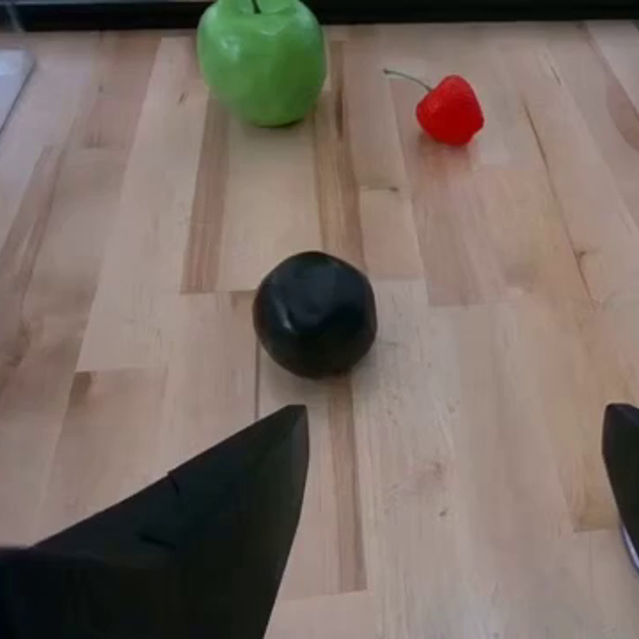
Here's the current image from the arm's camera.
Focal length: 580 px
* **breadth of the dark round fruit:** 55 mm
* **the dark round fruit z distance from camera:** 245 mm
